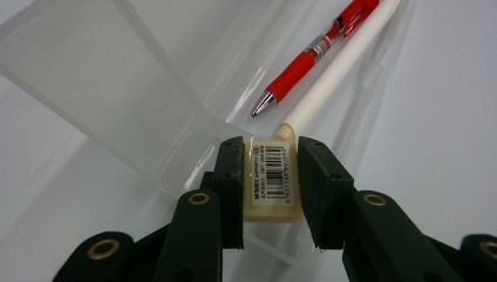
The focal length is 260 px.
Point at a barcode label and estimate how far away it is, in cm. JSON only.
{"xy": [271, 166], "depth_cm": 8.8}
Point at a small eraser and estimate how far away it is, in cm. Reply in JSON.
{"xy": [271, 190], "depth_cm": 8.4}
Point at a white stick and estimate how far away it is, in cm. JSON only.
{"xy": [304, 112], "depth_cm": 13.7}
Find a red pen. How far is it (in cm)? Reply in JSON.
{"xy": [295, 71], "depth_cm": 15.1}
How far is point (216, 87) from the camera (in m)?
0.160
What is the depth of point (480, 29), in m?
0.181
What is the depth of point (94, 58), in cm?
8.4
